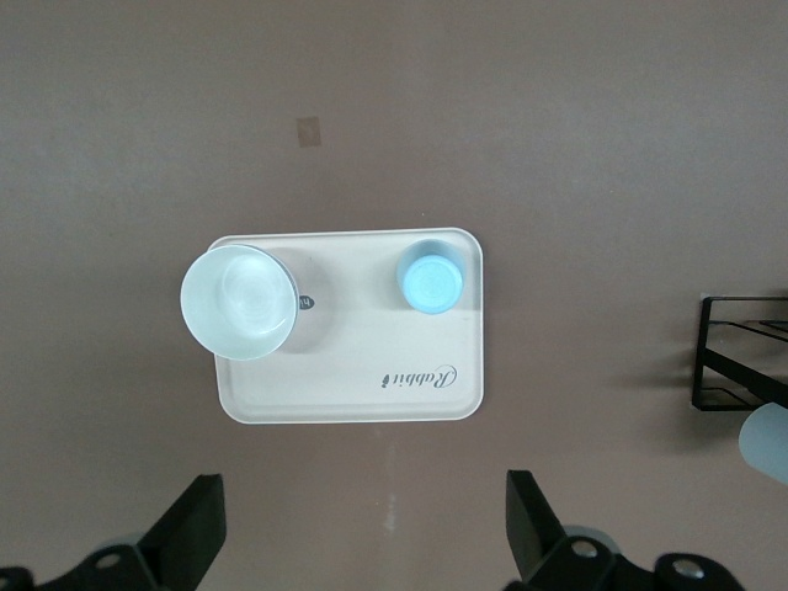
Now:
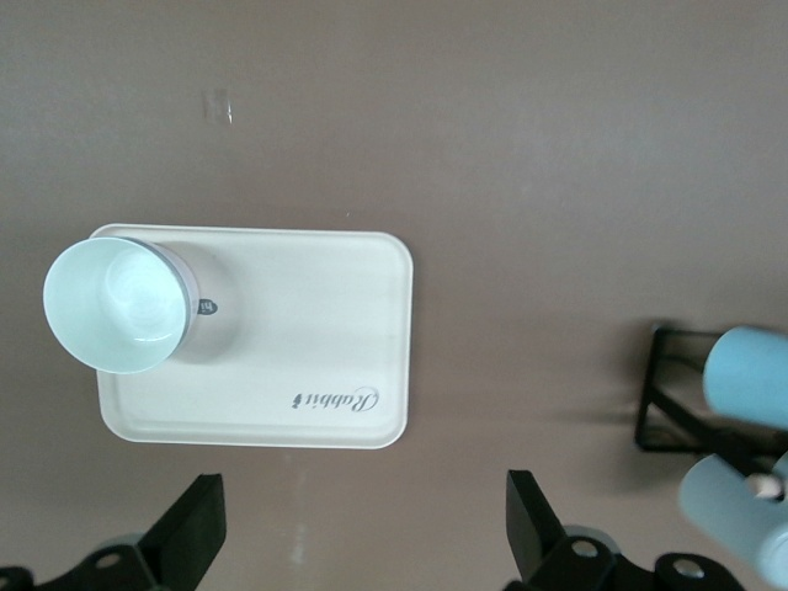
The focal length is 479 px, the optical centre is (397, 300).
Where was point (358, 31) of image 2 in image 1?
[425, 59]
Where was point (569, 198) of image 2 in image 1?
[616, 186]
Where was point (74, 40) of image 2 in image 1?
[193, 88]
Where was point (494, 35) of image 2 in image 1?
[541, 51]
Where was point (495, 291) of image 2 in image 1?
[555, 272]
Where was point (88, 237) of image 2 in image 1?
[207, 248]
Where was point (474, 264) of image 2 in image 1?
[535, 249]
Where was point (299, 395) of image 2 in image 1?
[387, 376]
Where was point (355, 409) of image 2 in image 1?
[436, 385]
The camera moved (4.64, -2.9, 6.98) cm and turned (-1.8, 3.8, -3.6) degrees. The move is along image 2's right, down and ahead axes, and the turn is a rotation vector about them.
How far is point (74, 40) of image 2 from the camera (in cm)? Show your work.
Same point in image 1: (193, 88)
Lens distortion: small
Without the rotation = (193, 88) rotated by (1.8, -3.8, 3.6) degrees = (166, 49)
Shift in x = 166 − 74 = 92 px
Pixels from centre = 166 − 397 = -231 px
Depth = (focal length × move right − pixels from centre × move ahead) / shift = (479 × 4.64 − (-231) × 6.98) / 92 = (2222.56 − (-1612.38)) / 92 = 3834.94 / 92 = 41.7 cm
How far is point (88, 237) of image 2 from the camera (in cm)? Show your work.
Same point in image 1: (207, 248)
Lens distortion: small
Without the rotation = (207, 248) rotated by (1.8, -3.8, 3.6) degrees = (173, 218)
Shift in x = 173 − 88 = 85 px
Pixels from centre = 173 − 397 = -224 px
Depth = (focal length × move right − pixels from centre × move ahead) / shift = (479 × 4.64 − (-224) × 6.98) / 85 = (2222.56 − (-1563.52)) / 85 = 3786.08 / 85 = 44.5 cm
